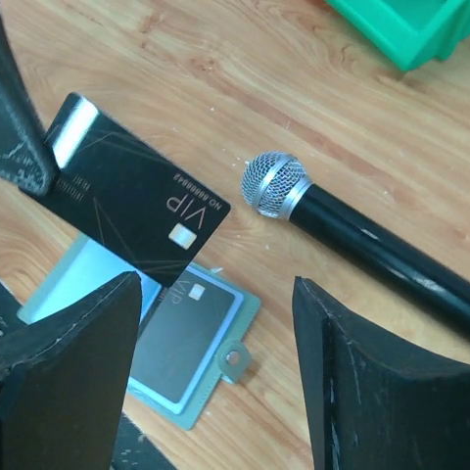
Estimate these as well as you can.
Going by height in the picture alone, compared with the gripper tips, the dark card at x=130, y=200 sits higher.
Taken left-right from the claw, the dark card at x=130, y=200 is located 4 cm left.
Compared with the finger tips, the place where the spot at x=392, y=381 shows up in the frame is lower.
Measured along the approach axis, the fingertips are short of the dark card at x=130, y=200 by 5 cm.
